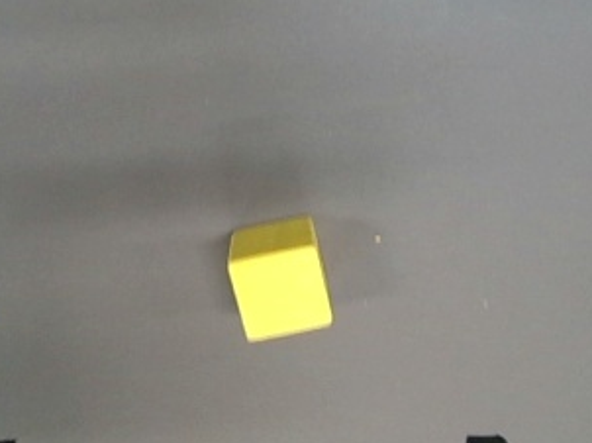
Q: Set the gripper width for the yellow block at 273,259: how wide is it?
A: roughly 5.0 cm
